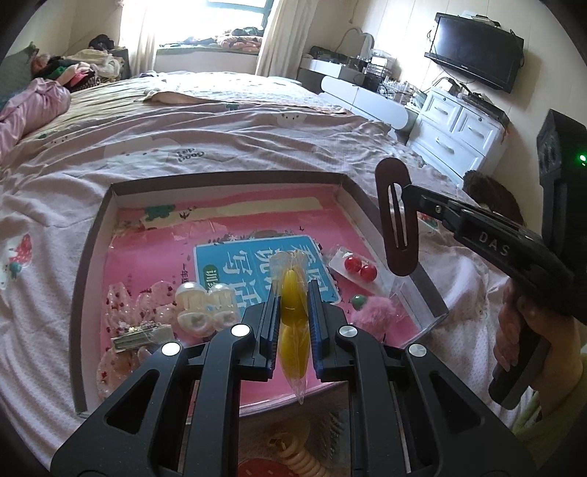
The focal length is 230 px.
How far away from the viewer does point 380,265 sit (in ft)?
0.787

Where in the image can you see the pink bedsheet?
[191, 125]

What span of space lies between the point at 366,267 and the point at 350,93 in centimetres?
191.8

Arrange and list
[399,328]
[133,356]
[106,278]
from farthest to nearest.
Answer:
[399,328] → [106,278] → [133,356]

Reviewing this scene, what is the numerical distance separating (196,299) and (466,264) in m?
0.359

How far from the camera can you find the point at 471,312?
20.6cm

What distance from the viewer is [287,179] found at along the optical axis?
0.277 m

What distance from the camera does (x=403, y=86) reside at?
4.724 feet

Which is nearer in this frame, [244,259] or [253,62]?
[244,259]

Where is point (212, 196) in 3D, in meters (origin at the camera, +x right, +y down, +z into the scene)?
(-0.093, -0.044, 0.247)

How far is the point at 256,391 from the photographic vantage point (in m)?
0.128

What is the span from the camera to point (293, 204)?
0.920 ft

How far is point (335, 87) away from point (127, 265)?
2178mm

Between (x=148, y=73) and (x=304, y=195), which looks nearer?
(x=304, y=195)

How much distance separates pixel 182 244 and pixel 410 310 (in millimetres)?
240

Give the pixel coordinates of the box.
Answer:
[94,257]

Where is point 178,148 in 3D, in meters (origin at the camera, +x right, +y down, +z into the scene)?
(-0.194, -0.146, 0.328)

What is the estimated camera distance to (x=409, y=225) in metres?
0.172

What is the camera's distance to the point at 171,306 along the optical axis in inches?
5.14
